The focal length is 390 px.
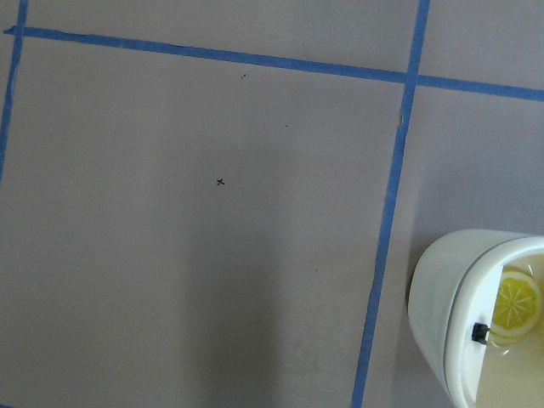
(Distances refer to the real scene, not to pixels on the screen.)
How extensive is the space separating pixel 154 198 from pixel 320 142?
17.6cm

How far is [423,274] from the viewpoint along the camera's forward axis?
339 millimetres

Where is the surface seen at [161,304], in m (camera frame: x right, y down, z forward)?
(-0.114, 0.104, 0.399)

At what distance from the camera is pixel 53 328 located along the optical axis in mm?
409

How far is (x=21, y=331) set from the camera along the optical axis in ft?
1.35

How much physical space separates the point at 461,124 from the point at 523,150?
0.202 ft

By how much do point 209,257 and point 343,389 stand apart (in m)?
0.18

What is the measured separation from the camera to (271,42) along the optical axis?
385 millimetres

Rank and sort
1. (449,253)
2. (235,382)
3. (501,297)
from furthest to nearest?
1. (235,382)
2. (501,297)
3. (449,253)

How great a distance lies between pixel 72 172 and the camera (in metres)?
0.41

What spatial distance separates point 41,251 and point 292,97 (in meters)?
0.30

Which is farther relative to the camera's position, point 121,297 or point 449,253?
point 121,297

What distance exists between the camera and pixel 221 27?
15.34 inches

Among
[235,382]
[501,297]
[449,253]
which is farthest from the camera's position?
[235,382]

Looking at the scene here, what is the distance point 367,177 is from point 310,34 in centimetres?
14.9

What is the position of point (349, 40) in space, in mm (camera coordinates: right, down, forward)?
(74, -156, 379)

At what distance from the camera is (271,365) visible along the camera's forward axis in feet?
1.28

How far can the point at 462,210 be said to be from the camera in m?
0.37

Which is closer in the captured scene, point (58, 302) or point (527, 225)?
point (527, 225)

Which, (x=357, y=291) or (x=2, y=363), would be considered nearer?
(x=357, y=291)

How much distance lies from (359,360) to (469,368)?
0.499ft

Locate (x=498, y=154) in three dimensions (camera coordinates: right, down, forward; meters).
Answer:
(0.212, -0.045, 0.369)

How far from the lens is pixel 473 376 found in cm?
24.7
